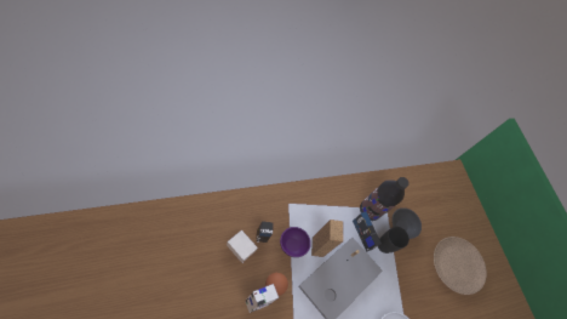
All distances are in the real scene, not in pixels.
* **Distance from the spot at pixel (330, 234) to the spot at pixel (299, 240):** 149 millimeters
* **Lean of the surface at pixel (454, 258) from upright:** 90 deg
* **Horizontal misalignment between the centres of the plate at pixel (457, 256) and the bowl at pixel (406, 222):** 194 millimeters
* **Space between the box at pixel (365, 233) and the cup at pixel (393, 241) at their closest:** 13 millimeters
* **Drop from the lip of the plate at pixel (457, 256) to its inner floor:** 12 millimeters
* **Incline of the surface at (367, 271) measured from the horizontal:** 0 deg
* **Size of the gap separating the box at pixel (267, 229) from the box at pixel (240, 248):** 18 millimeters
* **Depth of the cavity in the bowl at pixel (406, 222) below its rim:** 28 millimeters
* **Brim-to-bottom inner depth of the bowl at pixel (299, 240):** 29 millimeters
